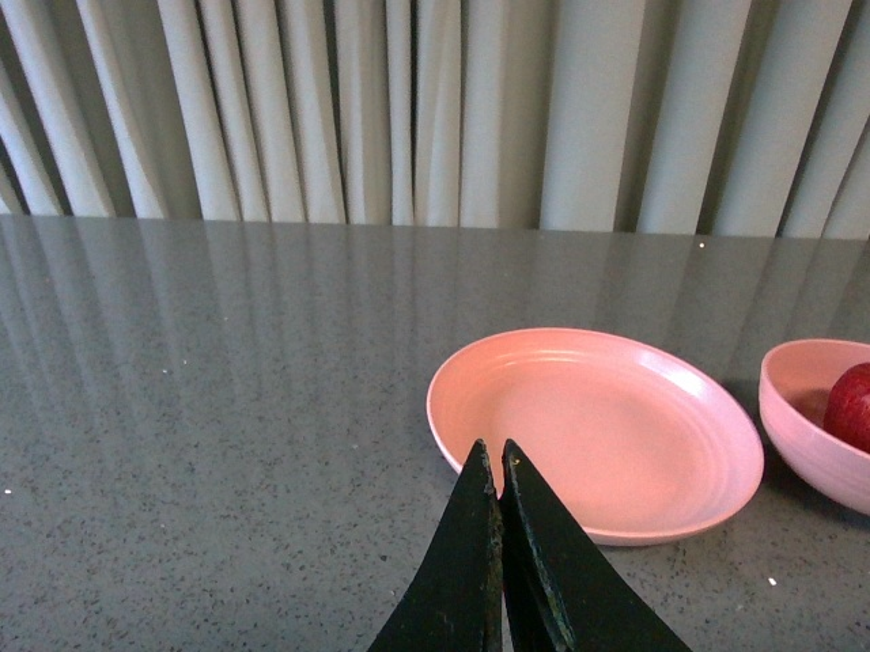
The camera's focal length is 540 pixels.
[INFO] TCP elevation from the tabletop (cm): 15.6
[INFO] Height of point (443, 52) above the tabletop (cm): 20.9
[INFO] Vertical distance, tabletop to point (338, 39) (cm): 21.9
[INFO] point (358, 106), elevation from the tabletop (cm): 14.9
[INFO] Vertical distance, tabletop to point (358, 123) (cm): 13.0
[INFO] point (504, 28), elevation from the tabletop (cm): 23.3
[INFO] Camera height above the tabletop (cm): 22.3
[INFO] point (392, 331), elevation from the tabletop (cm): 0.0
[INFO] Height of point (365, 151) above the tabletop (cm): 9.8
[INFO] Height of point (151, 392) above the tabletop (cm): 0.0
